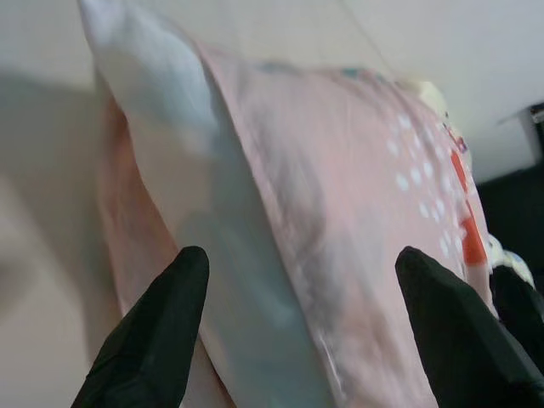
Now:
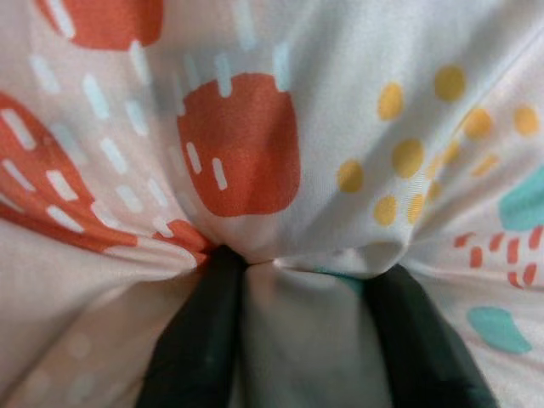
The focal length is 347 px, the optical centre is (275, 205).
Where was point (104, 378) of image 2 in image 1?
out of view
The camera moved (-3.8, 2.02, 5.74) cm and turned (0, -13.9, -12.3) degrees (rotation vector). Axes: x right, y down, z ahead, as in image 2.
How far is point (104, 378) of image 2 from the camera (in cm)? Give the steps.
Match in image 1: out of view, so can't triangulate
Depth ≈ 7.3 cm
